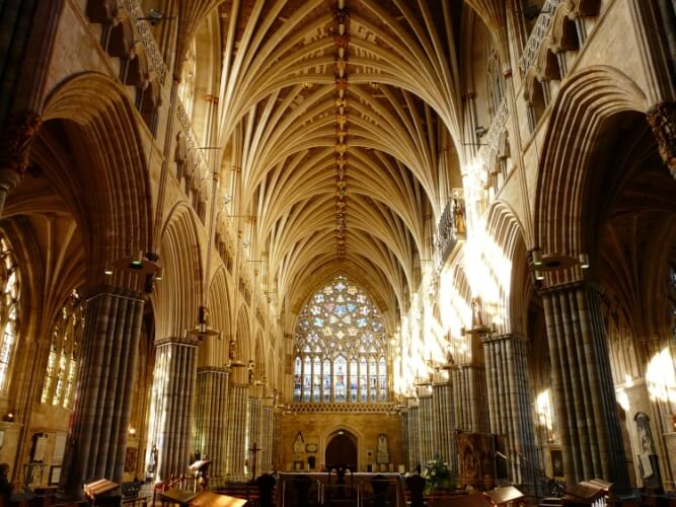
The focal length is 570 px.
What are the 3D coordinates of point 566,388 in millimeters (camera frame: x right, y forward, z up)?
(4804, 12078, -2850)

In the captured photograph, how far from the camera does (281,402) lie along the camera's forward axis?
4119cm

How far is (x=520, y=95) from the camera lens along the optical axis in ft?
46.9

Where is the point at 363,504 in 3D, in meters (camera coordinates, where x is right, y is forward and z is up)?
(0.73, 16.41, -7.18)

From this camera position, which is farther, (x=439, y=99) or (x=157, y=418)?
(x=439, y=99)

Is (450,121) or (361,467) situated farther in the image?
(361,467)

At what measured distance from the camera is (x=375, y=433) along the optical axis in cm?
4162

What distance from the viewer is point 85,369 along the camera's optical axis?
1194 cm

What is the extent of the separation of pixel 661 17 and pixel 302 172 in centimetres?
2404

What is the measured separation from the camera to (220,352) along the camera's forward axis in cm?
2194

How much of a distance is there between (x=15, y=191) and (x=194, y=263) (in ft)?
17.8

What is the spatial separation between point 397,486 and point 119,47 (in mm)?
10805

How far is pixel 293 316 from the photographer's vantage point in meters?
44.8

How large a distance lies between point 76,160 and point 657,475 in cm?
2231

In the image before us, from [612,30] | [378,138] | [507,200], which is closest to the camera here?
[612,30]

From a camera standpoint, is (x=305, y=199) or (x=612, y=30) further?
(x=305, y=199)

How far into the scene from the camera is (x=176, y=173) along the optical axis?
1578 centimetres

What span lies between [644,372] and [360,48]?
1693 centimetres

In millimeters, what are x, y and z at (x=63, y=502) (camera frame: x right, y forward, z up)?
(-5090, 10625, -4611)

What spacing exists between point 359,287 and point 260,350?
50.0ft

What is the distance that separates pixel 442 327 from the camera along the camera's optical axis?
85.1 feet

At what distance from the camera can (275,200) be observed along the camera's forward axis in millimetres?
31156

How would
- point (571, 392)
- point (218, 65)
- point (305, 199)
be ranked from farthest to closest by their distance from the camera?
point (305, 199)
point (218, 65)
point (571, 392)
